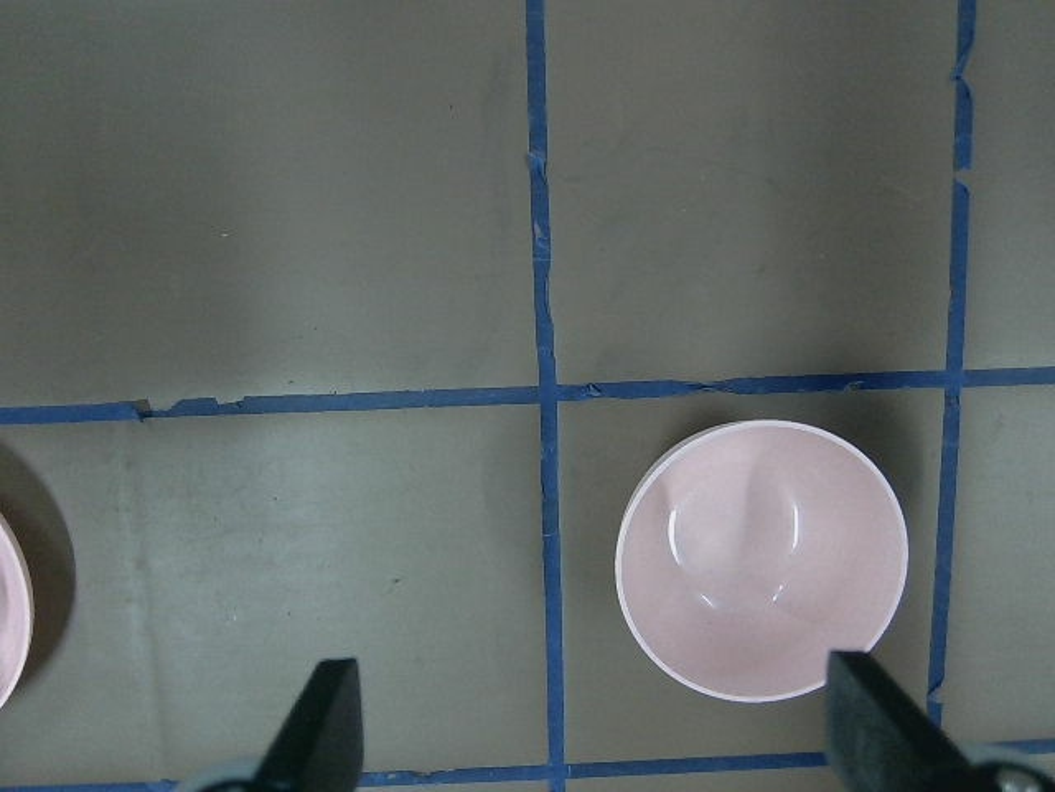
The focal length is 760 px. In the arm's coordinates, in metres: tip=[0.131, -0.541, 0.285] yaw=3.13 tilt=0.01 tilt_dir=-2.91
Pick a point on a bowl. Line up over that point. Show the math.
Bowl: at (762, 563)
Where the gripper would land: (547, 451)
Gap right in the picture ≈ 0.128 m
Gap up in the picture ≈ -0.071 m
Picture right, in the arm's axes = (cos(yaw), sin(yaw)) = (cos(3.13), sin(3.13)) = (-1.000, 0.012)
Picture up, in the arm's axes = (-sin(yaw), cos(yaw)) = (-0.012, -1.000)
Move = gap right × picture right + gap up × picture up = 0.128 × (-1.000, 0.012) + (-0.071) × (-0.012, -1.000) = (-0.127, 0.073) m
New position = tip + move = (0.131, -0.541) + (-0.127, 0.073) = (0.004, -0.468) m
Length of the move = √((-0.127)² + 0.073²) = 0.146 m
Lined up to begin with (within 0.02 m)? 0.146 ≥ 0.02, so no
